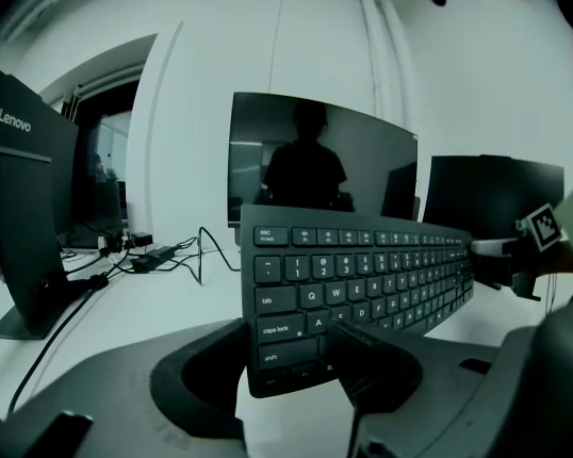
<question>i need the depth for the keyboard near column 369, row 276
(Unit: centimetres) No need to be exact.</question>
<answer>Maybe 10 centimetres.</answer>
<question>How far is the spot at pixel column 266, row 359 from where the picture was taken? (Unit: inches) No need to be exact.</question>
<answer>The depth is 3 inches.</answer>
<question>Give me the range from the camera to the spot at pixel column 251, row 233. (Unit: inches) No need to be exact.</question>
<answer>Estimated at 4 inches.</answer>
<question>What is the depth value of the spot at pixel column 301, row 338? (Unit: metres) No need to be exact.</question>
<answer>Roughly 0.08 metres.</answer>
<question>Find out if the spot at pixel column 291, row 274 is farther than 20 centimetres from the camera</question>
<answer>no</answer>
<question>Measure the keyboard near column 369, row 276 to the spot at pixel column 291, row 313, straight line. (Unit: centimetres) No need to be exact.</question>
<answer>Straight line: 6 centimetres.</answer>
